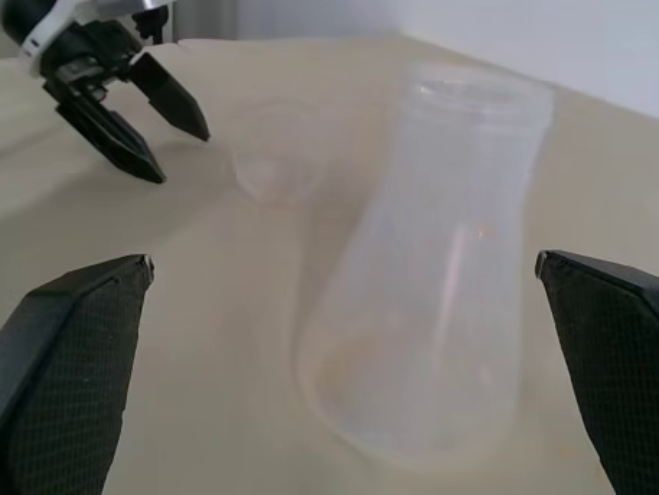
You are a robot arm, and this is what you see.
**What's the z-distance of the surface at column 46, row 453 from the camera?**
I'd say 63 millimetres.

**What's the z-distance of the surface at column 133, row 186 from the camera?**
I'd say 345 millimetres.

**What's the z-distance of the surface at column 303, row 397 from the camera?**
I'd say 217 millimetres.

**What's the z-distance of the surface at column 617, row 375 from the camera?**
I'd say 77 millimetres.

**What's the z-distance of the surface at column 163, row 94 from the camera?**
I'd say 386 millimetres.

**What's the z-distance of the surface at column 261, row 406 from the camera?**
I'd say 211 millimetres.

